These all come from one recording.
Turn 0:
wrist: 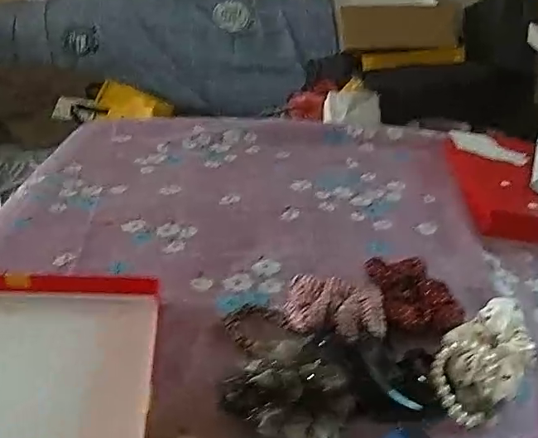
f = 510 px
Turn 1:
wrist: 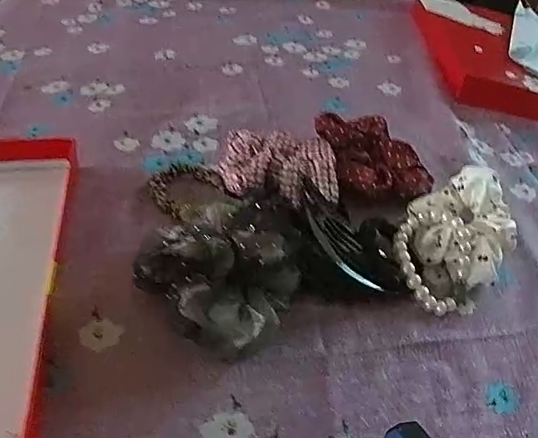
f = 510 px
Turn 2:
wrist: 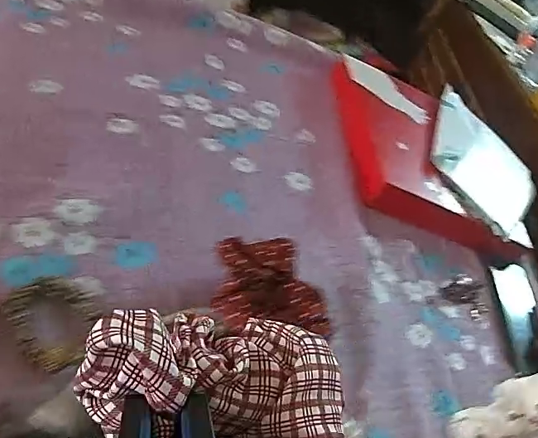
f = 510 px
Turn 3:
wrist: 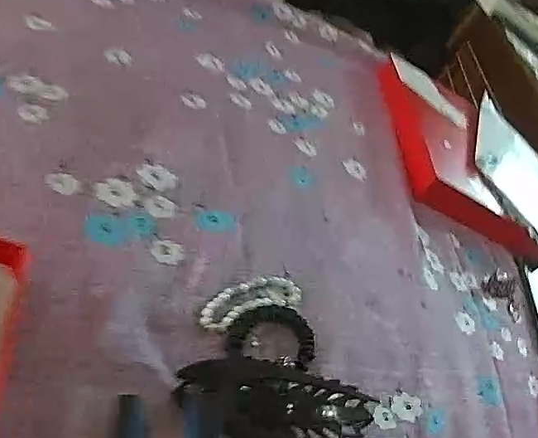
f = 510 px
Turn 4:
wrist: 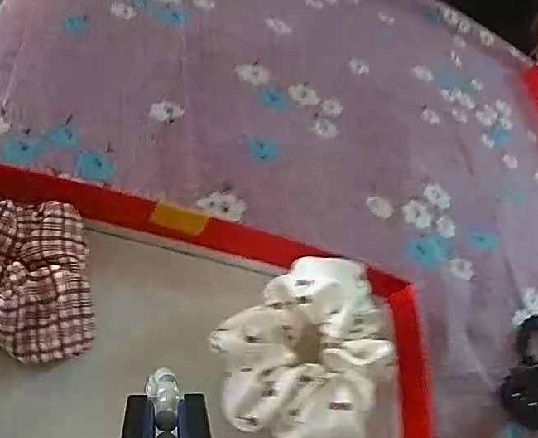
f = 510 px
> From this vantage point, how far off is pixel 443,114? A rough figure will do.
0.47 meters
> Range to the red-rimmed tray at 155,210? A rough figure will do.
0.23 meters
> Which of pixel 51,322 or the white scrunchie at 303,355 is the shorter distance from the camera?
pixel 51,322
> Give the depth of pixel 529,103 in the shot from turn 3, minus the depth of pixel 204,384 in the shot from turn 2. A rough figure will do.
0.81 meters
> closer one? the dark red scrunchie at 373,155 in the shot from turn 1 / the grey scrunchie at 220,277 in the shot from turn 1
the grey scrunchie
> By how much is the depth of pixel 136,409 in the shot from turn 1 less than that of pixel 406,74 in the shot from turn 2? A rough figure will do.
1.13 meters
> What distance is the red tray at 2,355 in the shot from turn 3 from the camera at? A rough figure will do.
0.22 meters
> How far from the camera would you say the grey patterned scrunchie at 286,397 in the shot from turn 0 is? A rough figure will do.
0.32 meters
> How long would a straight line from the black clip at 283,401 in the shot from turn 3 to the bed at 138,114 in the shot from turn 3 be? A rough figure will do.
0.24 meters
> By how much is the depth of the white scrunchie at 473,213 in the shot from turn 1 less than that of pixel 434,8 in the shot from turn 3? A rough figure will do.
0.96 meters
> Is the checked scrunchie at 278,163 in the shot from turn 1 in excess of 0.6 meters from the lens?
nope
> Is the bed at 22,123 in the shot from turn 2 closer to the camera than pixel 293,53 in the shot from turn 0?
yep
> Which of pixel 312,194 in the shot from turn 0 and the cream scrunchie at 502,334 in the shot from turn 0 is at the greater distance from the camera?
pixel 312,194 in the shot from turn 0
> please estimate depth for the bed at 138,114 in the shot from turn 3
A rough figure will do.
0.38 meters
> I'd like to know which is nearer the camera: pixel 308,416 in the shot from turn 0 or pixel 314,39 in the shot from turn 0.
pixel 308,416 in the shot from turn 0
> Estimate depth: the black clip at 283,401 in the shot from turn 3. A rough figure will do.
0.25 meters
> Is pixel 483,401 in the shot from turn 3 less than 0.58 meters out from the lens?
yep
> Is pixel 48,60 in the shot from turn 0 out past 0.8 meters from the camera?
yep
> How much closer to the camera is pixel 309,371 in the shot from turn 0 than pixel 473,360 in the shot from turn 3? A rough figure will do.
0.07 meters
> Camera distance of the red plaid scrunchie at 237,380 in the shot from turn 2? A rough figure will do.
0.12 meters
